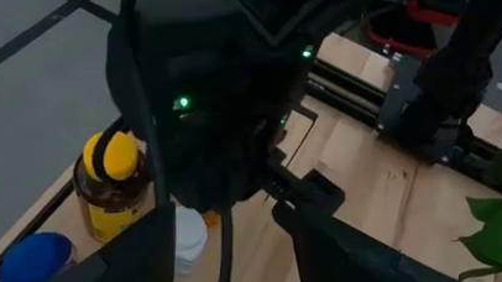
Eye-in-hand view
Q: Splitting the image down the middle and listing items per half, on which half's list, left or right, does the blue cap seen at [35, 264] appear?
A: left
Q: Nudge the blue cap seen at [35, 264] a little leftward in the picture: are the yellow cap seen at [123, 153] and the blue cap seen at [35, 264] then closer together or further apart?
A: further apart
Q: Treated as a south-up map, would the yellow cap seen at [123, 153] lie to the south of the blue cap seen at [35, 264]?
A: yes
